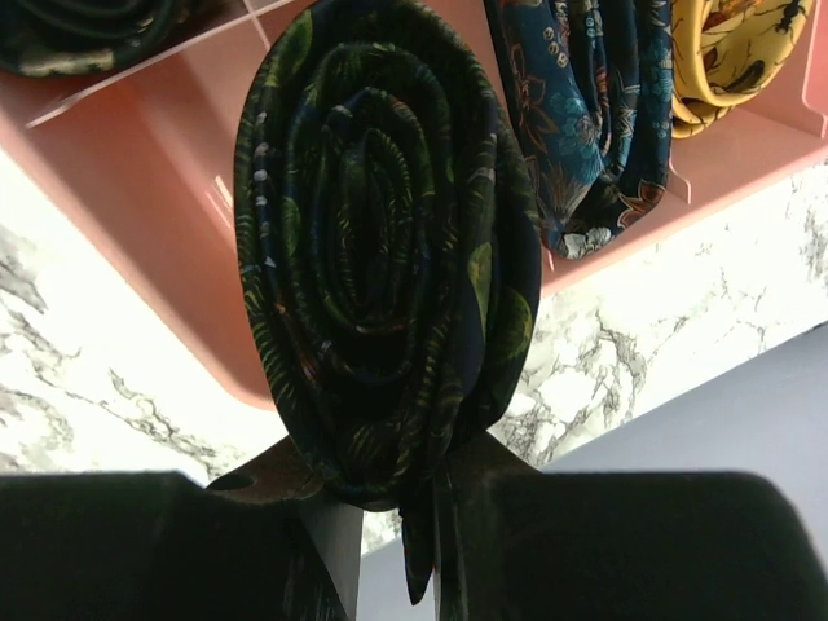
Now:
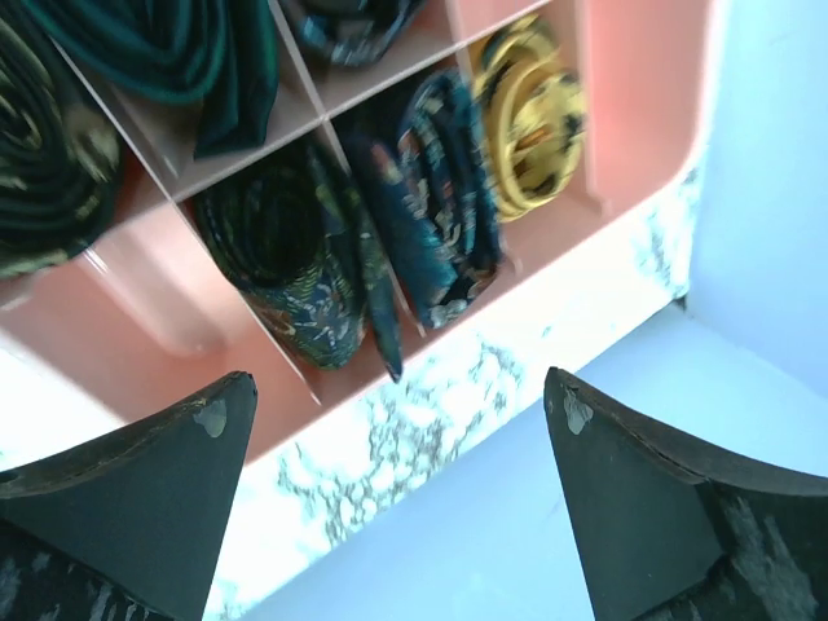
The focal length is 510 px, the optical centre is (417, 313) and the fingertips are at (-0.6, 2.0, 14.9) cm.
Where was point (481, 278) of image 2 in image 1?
[635, 205]
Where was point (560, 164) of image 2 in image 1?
[773, 46]
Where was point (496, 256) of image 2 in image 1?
[661, 175]
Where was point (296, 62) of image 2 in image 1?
out of view
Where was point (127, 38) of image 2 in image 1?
out of view
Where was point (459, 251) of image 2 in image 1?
[609, 167]
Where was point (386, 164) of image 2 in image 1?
out of view
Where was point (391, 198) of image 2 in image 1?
[529, 30]
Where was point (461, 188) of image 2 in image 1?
[623, 77]
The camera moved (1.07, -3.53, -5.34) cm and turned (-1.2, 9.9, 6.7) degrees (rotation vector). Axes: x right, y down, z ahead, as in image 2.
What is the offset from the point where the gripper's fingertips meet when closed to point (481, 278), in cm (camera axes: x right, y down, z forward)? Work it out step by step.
Same point in image 1: (635, 205)
Lens distortion: small
Corrected for the turn = (635, 205) rotated by (1.2, -9.9, -6.7) degrees = (524, 181)
Parallax in y = 181 - 278 = -97 px
Pixels from centre = 181 - 313 = -132 px
Depth = (focal length * move down - pixels from centre * move ahead) / parallax = (510 * (-3.53) - (-132) * (-5.34)) / (-97) = (-1800.3 - 704.88) / (-97) = -2505.18 / (-97) = 25.8 cm
Right of the camera = (x - centre x) * depth / focal length = (481 - 417) * 25.8 / 510 = 3.2 cm
Down from the camera = (y - centre y) * depth / focal length = (278 - 313) * 25.8 / 510 = -1.8 cm
From the fingertips = (right, down, depth) - fingertips = (3.2, -1.8, 25.8) - (-0.6, 2.0, 14.9) = (3.8, -3.8, 10.9) cm
Would closing now pinch that exact spot? no
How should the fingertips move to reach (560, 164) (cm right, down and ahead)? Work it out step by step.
Same point in image 1: (773, 46)
Lens distortion: small
Corrected for the turn = (773, 46) rotated by (1.2, -9.9, -6.7) degrees = (628, 26)
Parallax in y = 26 - 164 = -138 px
Pixels from centre = 26 - 313 = -287 px
Depth = (focal length * move down - pixels from centre * move ahead) / parallax = (510 * (-3.53) - (-287) * (-5.34)) / (-138) = (-1800.3 - 1532.58) / (-138) = -3332.88 / (-138) = 24.2 cm
Right of the camera = (x - centre x) * depth / focal length = (560 - 417) * 24.2 / 510 = 6.8 cm
Down from the camera = (y - centre y) * depth / focal length = (164 - 313) * 24.2 / 510 = -7.1 cm
From the fingertips = (right, down, depth) - fingertips = (6.8, -7.1, 24.2) - (-0.6, 2.0, 14.9) = (7.4, -9.1, 9.3) cm
Would closing now pinch that exact spot? no
